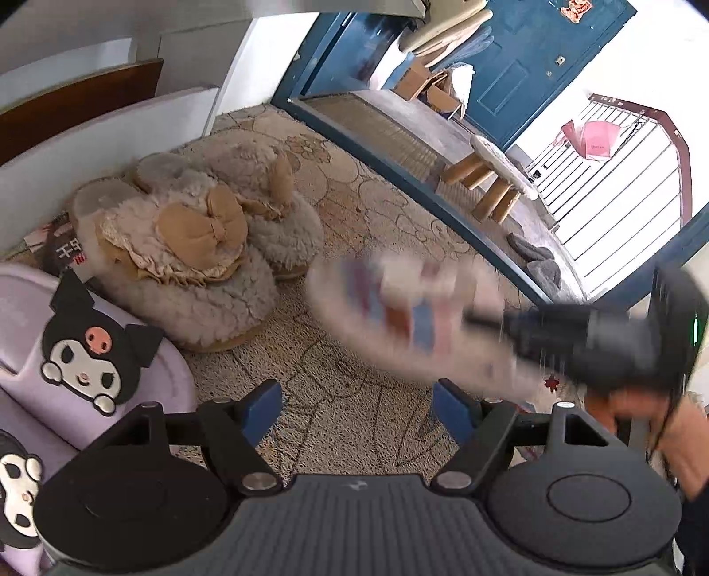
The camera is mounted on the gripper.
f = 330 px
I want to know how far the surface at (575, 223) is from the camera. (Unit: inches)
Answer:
That's 59.5 inches.
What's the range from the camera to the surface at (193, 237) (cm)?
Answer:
20.2 centimetres from the camera.
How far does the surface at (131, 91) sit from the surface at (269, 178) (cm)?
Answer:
roughly 31.0 centimetres
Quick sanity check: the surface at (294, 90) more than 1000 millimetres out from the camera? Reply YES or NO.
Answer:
NO
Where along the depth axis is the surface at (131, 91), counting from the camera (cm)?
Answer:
Its depth is about 31.3 centimetres.
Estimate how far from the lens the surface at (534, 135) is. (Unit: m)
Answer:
Approximately 2.160 metres.
